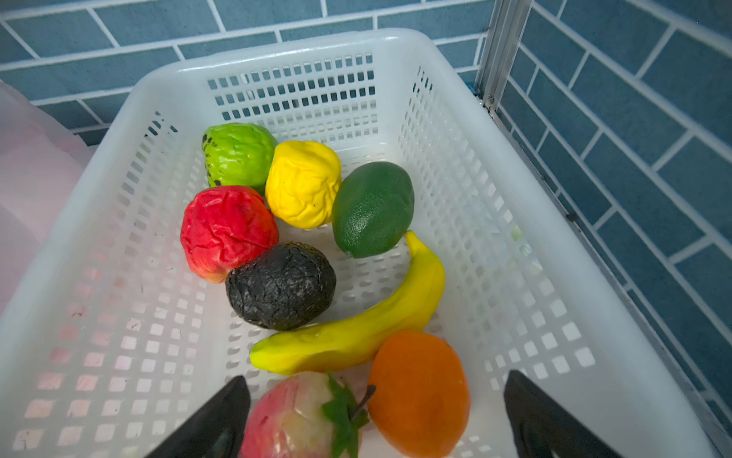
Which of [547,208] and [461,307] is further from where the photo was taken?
[461,307]

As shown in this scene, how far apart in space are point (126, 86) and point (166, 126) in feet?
0.694

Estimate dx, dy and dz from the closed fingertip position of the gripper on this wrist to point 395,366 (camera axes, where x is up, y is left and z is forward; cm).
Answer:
(-2.0, -1.5, 5.3)

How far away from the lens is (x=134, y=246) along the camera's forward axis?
0.562ft

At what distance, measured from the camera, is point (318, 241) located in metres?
0.253

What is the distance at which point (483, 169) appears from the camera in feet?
0.545

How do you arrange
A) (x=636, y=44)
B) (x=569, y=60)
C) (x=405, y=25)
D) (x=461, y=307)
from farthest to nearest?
1. (x=405, y=25)
2. (x=569, y=60)
3. (x=636, y=44)
4. (x=461, y=307)

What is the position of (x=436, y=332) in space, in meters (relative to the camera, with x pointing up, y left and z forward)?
(-0.070, -0.054, 0.203)

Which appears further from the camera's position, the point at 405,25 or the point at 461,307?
the point at 405,25

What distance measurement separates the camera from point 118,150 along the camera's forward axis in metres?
0.184

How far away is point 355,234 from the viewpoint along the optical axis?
0.672 ft

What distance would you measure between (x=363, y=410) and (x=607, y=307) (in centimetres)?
12.7

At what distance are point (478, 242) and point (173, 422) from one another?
0.223 meters

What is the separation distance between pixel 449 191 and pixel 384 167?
0.057m

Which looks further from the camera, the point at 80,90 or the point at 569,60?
the point at 80,90

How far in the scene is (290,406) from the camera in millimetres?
131

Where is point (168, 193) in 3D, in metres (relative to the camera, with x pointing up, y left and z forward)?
(0.033, 0.163, 0.209)

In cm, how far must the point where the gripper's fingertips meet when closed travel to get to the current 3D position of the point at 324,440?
5.3

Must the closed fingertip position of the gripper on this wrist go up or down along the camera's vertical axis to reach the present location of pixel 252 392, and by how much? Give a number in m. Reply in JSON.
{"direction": "down", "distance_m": 0.057}

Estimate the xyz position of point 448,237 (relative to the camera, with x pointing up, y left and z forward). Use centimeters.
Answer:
(-0.1, -6.7, 21.5)

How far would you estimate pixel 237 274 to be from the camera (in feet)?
0.588

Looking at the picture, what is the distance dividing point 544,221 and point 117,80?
0.507 meters

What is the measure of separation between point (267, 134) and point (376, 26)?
210 millimetres

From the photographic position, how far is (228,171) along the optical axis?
23.1cm

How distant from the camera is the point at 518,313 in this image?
14.7 centimetres

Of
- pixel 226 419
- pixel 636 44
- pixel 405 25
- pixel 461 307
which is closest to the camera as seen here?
pixel 226 419

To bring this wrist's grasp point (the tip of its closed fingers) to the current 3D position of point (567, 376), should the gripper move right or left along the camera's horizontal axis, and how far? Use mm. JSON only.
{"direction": "right", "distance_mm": 93}
